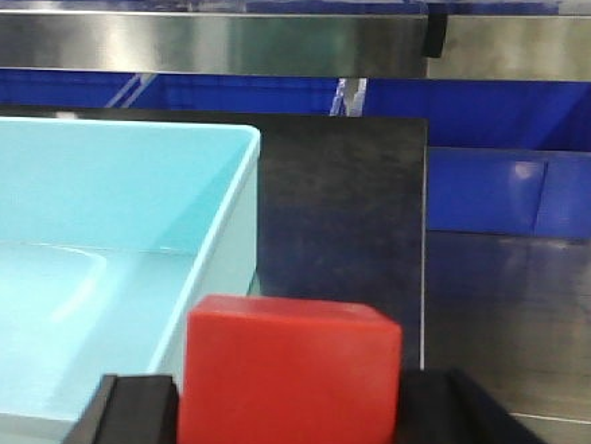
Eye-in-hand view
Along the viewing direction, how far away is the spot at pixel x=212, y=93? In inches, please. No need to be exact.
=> Approx. 51 inches
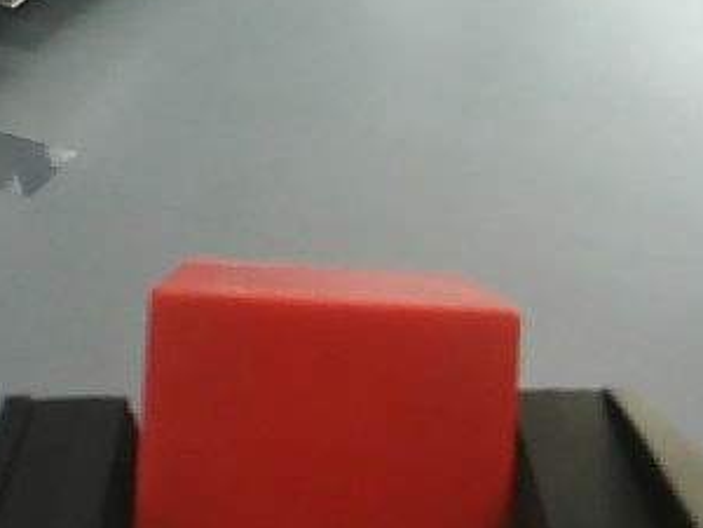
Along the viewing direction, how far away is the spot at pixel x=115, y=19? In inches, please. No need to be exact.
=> Approx. 88 inches
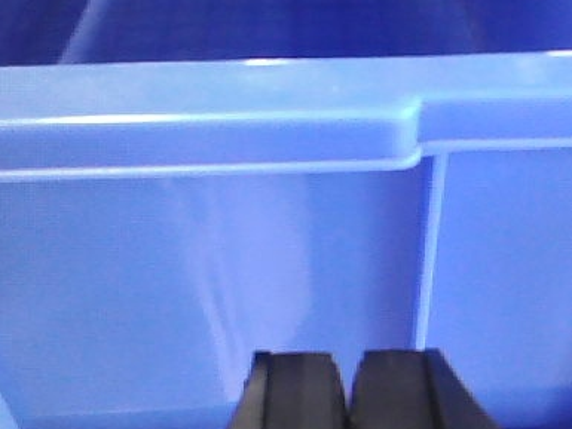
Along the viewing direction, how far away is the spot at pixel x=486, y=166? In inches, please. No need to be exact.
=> Approx. 7 inches
